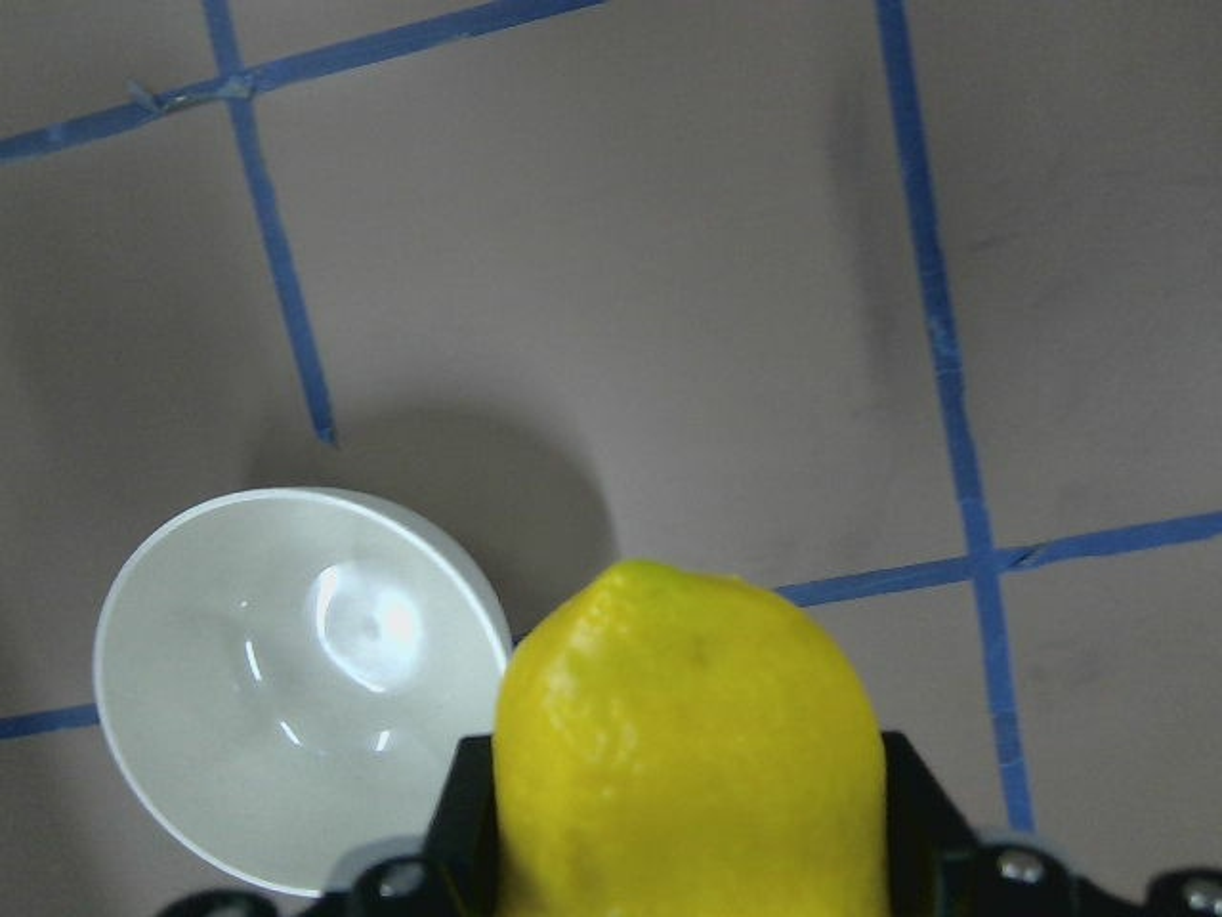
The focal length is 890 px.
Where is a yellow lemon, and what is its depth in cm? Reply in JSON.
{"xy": [690, 765], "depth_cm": 12.2}
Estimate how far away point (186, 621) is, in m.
0.344
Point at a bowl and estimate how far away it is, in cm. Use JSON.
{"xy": [302, 644], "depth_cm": 37.8}
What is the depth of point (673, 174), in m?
0.329
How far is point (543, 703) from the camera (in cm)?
13.1
